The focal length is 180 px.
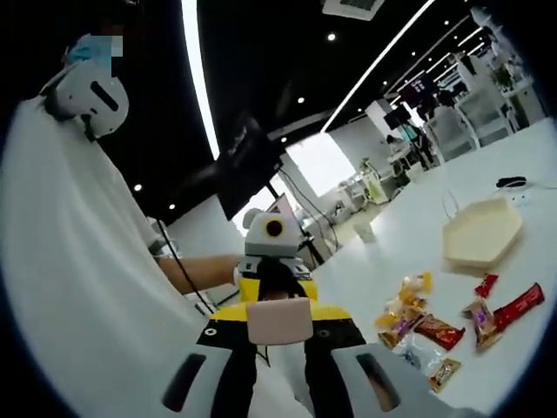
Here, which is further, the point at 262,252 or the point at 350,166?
the point at 350,166

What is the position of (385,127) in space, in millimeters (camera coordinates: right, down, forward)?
(3350, -2846, 4720)

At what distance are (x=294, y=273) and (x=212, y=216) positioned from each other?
4.50m

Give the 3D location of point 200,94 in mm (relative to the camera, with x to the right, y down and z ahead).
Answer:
(-846, -1276, 1483)

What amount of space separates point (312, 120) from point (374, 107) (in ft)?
8.06

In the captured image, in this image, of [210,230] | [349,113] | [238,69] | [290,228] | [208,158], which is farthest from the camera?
[349,113]

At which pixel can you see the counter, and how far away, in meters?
(383, 270), 0.400 meters

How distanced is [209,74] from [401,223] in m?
2.63

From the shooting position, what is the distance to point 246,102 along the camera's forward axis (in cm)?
272.7

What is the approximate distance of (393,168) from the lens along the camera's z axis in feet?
9.80

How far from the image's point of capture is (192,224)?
168.56 inches

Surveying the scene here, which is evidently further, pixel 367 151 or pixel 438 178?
pixel 367 151

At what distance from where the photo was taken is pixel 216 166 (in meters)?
1.10

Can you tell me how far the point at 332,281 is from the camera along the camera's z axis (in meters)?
0.53

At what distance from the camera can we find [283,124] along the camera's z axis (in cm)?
402.6

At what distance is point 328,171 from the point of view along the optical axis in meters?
5.10

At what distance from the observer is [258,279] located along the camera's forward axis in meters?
0.21

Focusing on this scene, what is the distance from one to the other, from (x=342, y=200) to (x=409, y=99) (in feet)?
10.79
